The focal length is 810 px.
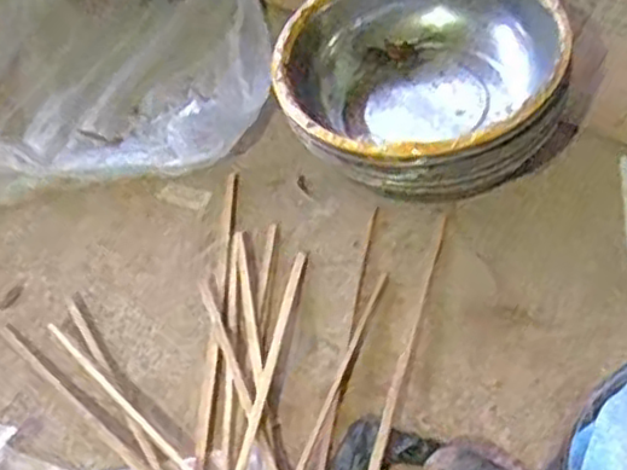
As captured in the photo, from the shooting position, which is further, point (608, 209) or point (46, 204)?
point (46, 204)

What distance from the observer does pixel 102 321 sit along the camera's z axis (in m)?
1.07

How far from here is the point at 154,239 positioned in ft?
3.72

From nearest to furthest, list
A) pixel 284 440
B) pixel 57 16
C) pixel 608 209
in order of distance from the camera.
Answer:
pixel 284 440 < pixel 608 209 < pixel 57 16

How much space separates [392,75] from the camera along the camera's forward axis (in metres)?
1.17

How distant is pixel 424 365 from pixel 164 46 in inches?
25.39

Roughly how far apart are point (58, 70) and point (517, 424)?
2.878 feet

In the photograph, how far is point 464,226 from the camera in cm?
107.1

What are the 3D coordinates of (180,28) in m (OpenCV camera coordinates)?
(-0.200, -0.314, 1.281)

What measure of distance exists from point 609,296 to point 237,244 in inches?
19.41

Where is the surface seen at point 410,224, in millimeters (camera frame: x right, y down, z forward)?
(130, -14, 1084)

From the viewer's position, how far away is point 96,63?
4.248 feet

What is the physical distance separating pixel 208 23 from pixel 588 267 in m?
0.68

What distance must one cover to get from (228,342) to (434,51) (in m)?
0.51

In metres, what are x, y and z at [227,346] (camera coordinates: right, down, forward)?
(-0.105, 0.139, 1.016)

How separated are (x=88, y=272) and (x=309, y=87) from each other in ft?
1.26

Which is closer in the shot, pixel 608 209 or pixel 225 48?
pixel 608 209

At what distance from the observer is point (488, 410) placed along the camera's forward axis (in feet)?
3.11

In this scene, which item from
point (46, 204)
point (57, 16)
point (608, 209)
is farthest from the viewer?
point (57, 16)

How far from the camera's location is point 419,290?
1.03 metres

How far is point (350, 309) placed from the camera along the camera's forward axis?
104.1cm

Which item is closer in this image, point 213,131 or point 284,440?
point 284,440

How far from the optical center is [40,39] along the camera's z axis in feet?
4.46
